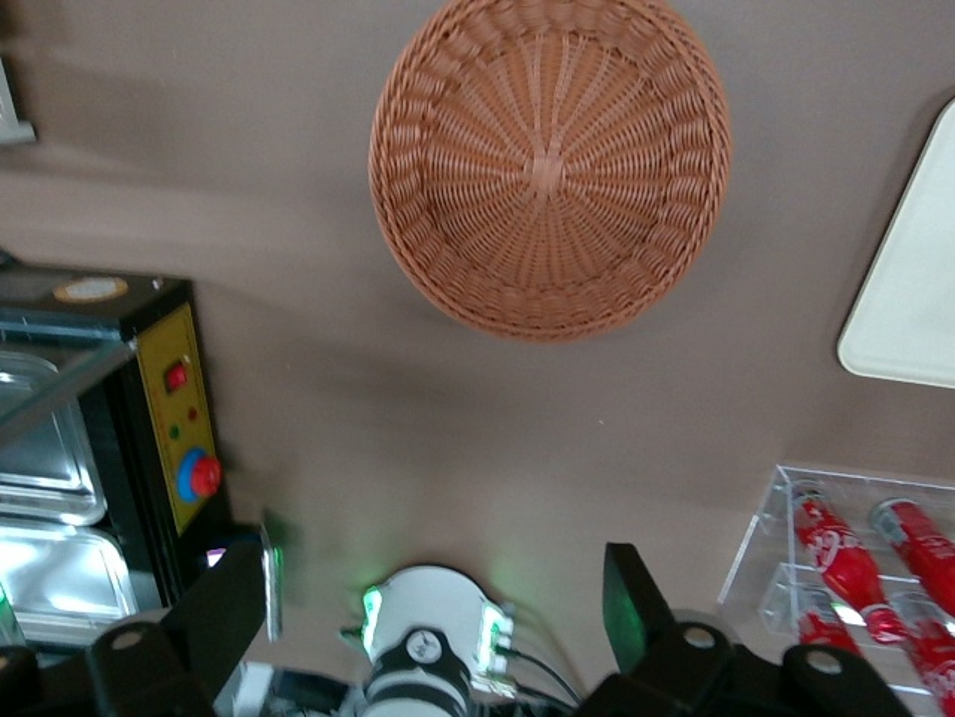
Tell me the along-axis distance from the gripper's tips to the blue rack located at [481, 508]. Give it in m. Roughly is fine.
No blue rack in view, so I can't say.
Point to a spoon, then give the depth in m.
I can't answer that: there isn't a spoon in the photo.
